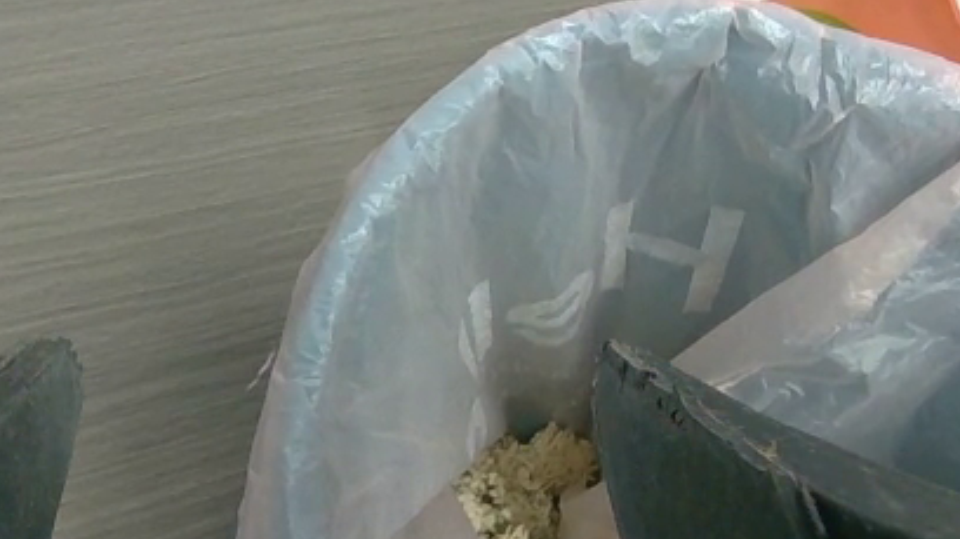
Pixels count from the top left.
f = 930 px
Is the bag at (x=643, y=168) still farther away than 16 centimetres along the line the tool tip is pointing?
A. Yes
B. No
B. No
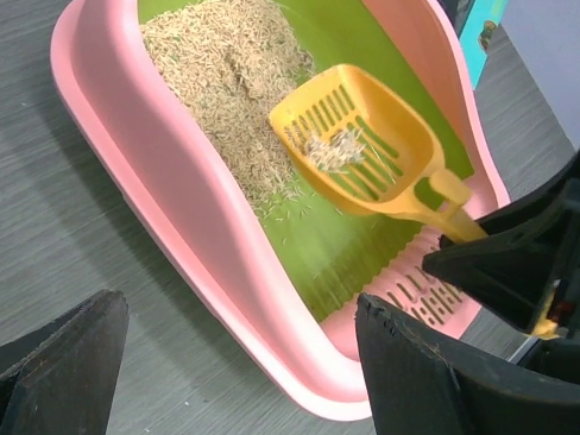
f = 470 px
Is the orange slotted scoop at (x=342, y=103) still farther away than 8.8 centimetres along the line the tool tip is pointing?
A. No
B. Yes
B. Yes
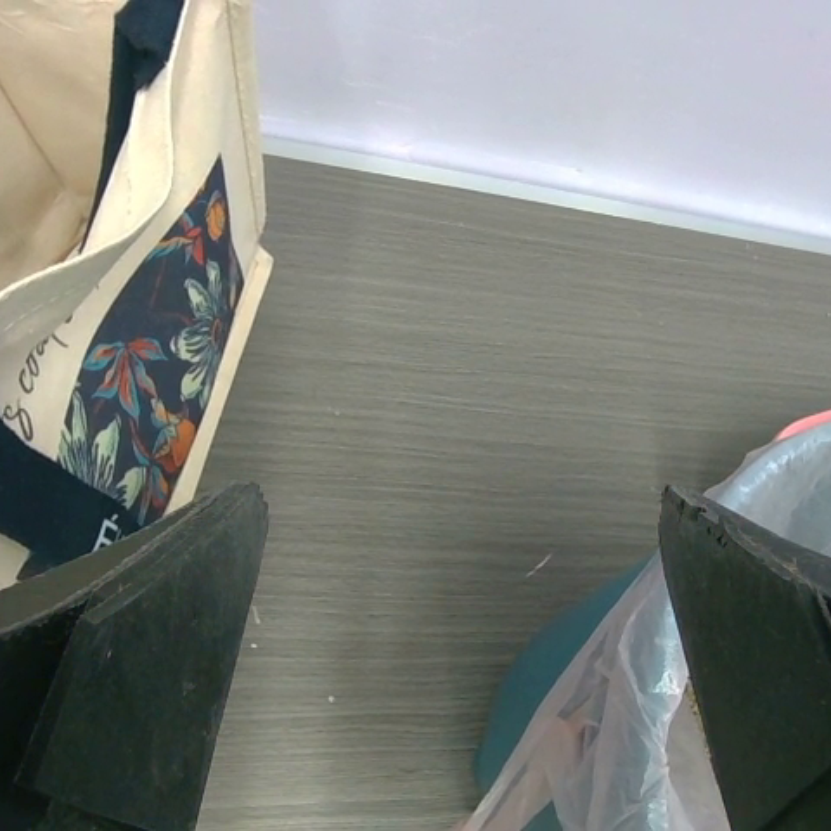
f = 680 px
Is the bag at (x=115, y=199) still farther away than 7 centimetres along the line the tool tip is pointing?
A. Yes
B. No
A. Yes
